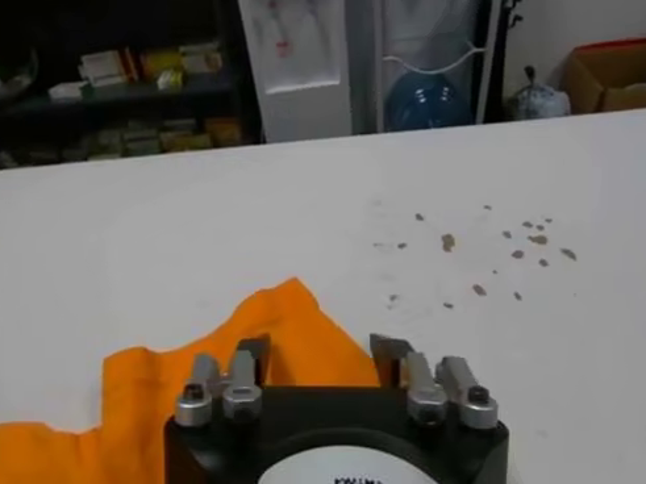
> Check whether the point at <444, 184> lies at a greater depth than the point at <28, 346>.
yes
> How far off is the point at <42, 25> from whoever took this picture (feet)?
approx. 5ft
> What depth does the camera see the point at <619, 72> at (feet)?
approx. 5ft
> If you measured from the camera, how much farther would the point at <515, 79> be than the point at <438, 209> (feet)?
approx. 5ft
